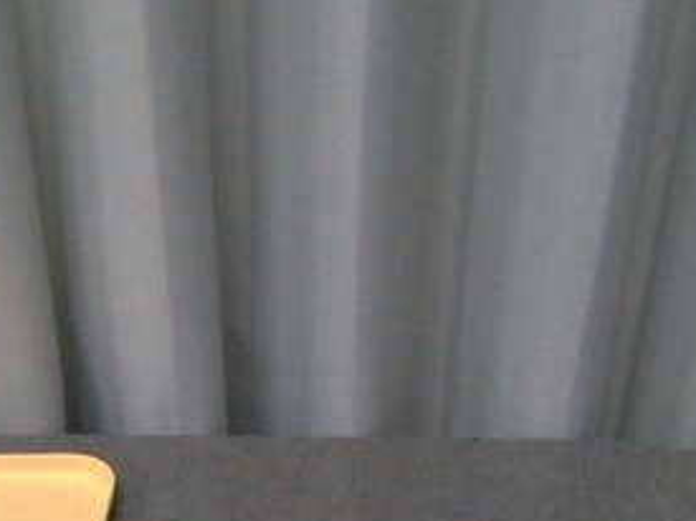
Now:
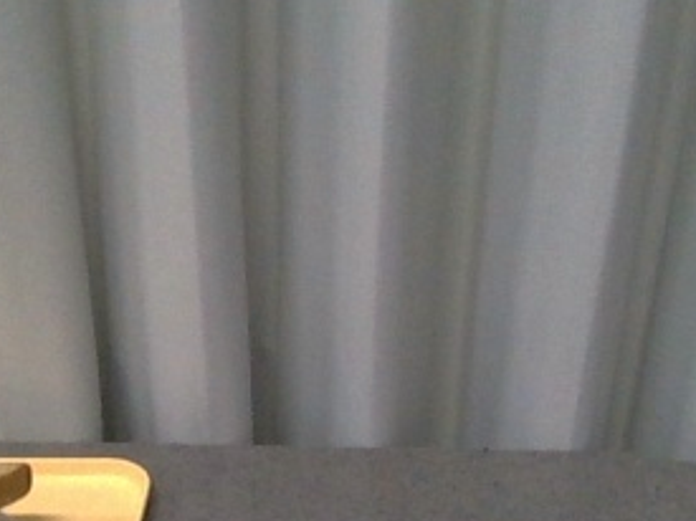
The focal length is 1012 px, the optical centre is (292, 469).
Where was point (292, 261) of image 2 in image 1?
[266, 240]
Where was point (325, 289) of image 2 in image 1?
[301, 270]
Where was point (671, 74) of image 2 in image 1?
[674, 34]
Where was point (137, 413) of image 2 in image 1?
[103, 403]
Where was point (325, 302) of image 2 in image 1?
[301, 283]
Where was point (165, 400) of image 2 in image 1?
[132, 390]
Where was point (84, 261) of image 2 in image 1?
[41, 242]
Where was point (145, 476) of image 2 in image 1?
[109, 473]
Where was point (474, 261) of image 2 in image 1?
[461, 238]
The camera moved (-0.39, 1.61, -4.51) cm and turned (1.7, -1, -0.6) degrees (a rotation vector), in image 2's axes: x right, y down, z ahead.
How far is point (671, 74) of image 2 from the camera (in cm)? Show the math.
Same point in image 1: (674, 34)
Lens distortion: small
Without the rotation = (674, 34) rotated by (-1.7, 1, 0.6) degrees = (694, 70)
Parallax in x = 694 − 671 = 23 px
Pixels from centre = 694 − 292 = 402 px
Depth = (focal length × move right − pixels from centre × move ahead) ÷ parallax = (1012 × (-0.39) − 402 × (-4.51)) ÷ 23 = (-394.68 − (-1813.02)) ÷ 23 = 1418.34 ÷ 23 = 61.7 cm
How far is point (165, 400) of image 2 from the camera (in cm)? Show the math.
Same point in image 1: (132, 390)
Lens distortion: small
Without the rotation = (132, 390) rotated by (-1.7, 1, 0.6) degrees = (151, 419)
Parallax in y = 419 − 400 = 19 px
Pixels from centre = 419 − 469 = -50 px
Depth = (focal length × move down − pixels from centre × move ahead) ÷ parallax = (1012 × 1.61 − (-50) × (-4.51)) ÷ 19 = (1629.32 − 225.5) ÷ 19 = 1403.82 ÷ 19 = 73.9 cm
